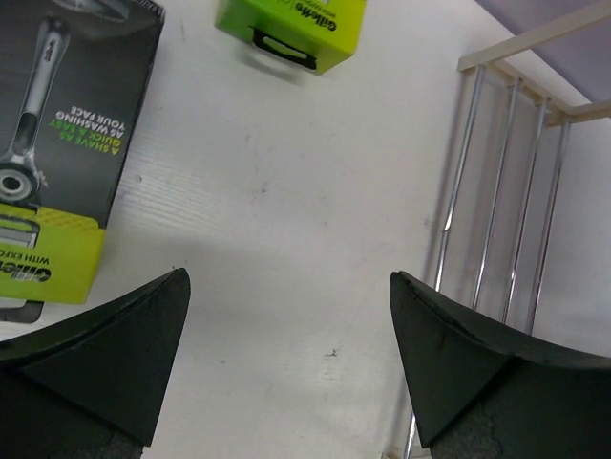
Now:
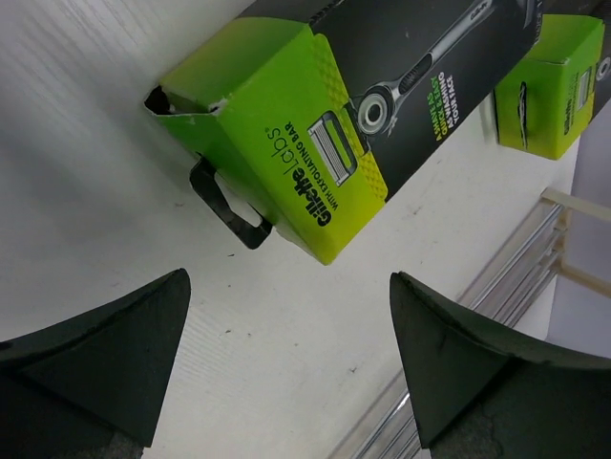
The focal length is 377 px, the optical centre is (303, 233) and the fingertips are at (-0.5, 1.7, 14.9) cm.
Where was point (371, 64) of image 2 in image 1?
out of view
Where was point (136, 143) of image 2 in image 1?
out of view
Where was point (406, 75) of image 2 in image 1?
[13, 141]
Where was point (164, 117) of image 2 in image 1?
out of view
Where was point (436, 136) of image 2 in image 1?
[109, 152]
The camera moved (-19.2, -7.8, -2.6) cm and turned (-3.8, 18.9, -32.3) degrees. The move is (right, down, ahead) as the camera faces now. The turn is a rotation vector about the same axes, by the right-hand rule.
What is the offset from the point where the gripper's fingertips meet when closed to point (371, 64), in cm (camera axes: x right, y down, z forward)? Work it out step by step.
Same point in image 1: out of view, so can't triangulate
Depth by eye ≈ 14.6 cm
Right of the camera = (x - centre x) × depth / focal length = (371 - 303) × 14.6 / 377 = 2.6 cm
Down from the camera = (y - centre y) × depth / focal length = (64 - 233) × 14.6 / 377 = -6.5 cm
Offset = (right, down, depth) - fingertips = (2.6, -6.5, 14.6) - (-0.5, 1.7, 14.9) = (3.1, -8.2, -0.3) cm
Is that point where the fingertips would close? no
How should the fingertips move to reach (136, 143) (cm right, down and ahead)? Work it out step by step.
Same point in image 1: out of view, so can't triangulate
Depth by eye ≈ 15.9 cm
Right of the camera = (x - centre x) × depth / focal length = (136 - 303) × 15.9 / 377 = -7.0 cm
Down from the camera = (y - centre y) × depth / focal length = (143 - 233) × 15.9 / 377 = -3.8 cm
Offset = (right, down, depth) - fingertips = (-7.0, -3.8, 15.9) - (-0.5, 1.7, 14.9) = (-6.5, -5.5, 1.0) cm
Is that point where the fingertips would close? no
